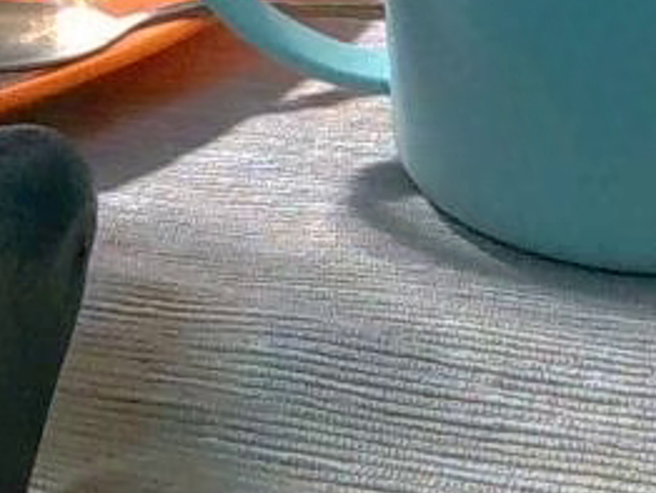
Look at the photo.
Query: Which sits closer to the camera, the spot at pixel (151, 296) or the spot at pixel (379, 153), in this frame?
Options: the spot at pixel (379, 153) | the spot at pixel (151, 296)
Result: the spot at pixel (151, 296)
Query: From this vantage point, how far off is the spot at pixel (399, 476)?
Options: 59 millimeters | 35 millimeters | 100 millimeters | 21 millimeters
Result: 100 millimeters
Query: how much behind the spot at pixel (26, 461) is the spot at pixel (574, 233)
Options: 33 millimeters | 71 millimeters
Result: 33 millimeters
Query: Which one is farther, camera-wise: the spot at pixel (264, 236) or the spot at pixel (326, 339)?
Options: the spot at pixel (264, 236) | the spot at pixel (326, 339)
Result: the spot at pixel (264, 236)
Query: Work out how far the spot at pixel (264, 236) is from the spot at pixel (379, 153).
Options: 28 millimeters | 12 millimeters | 18 millimeters
Result: 28 millimeters
